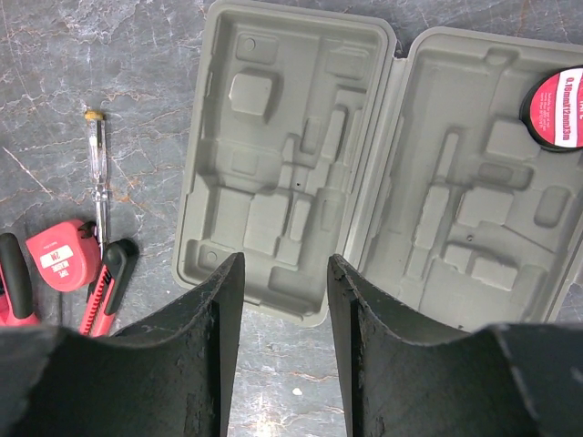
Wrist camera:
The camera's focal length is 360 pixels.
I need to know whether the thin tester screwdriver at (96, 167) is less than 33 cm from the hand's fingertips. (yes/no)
yes
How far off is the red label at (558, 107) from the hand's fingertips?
Around 0.172 m, I'd say.
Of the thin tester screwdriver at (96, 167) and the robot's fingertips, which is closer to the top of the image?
The thin tester screwdriver at (96, 167) is closer to the top edge than the robot's fingertips.
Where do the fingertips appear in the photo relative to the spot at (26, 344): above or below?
The fingertips appear above the spot at (26, 344) in the photo.
